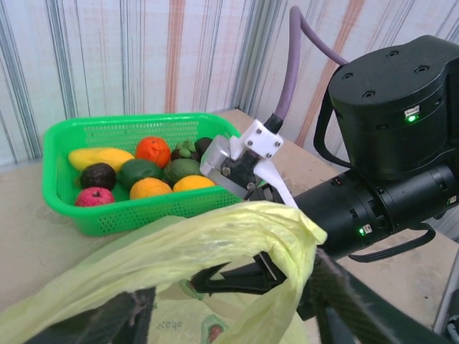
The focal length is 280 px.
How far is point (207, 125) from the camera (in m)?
0.665
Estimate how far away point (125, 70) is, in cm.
64.9
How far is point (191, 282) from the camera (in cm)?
23.4
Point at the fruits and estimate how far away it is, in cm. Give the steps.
Position in the image: (154, 173)
Edges: (117, 180), (157, 165)
Apparent span = √((157 − 117)² + (180 − 165)²) = 43 px
Physical span ≈ 7.9 cm
Distance = focal length × physical span ÷ apparent span = 280 × 7.9 ÷ 43 = 51.4 cm
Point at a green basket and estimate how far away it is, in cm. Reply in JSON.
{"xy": [130, 208], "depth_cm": 40.4}
